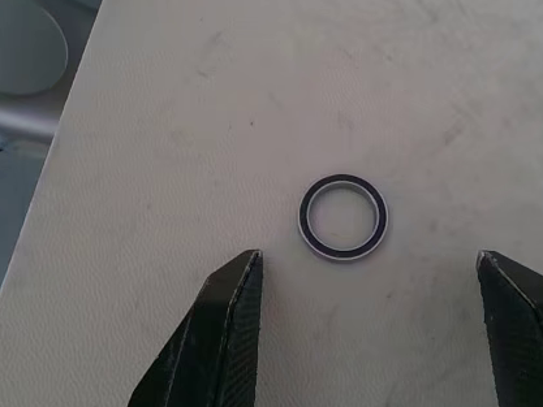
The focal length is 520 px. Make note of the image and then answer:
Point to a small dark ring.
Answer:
(347,219)

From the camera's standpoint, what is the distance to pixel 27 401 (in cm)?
10.5

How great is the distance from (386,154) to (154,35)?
6.6 centimetres

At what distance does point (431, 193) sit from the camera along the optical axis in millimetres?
114

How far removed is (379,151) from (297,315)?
0.042m

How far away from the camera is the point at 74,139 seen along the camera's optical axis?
0.123m

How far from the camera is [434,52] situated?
12.8 centimetres

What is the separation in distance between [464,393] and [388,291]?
2.5 cm

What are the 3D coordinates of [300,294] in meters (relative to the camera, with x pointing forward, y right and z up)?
(0.108, 0.006, -0.019)

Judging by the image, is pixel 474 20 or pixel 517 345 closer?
pixel 517 345

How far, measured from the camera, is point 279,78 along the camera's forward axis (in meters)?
0.127

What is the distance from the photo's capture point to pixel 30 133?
0.280 m

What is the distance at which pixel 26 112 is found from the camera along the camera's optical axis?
0.272m

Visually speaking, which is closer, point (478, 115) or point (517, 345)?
point (517, 345)

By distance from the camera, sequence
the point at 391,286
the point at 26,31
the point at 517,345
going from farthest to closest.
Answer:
the point at 26,31
the point at 391,286
the point at 517,345

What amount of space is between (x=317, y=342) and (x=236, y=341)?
0.031 m

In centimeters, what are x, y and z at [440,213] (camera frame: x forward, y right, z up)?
(11.3, 3.8, -0.2)

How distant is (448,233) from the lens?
111mm
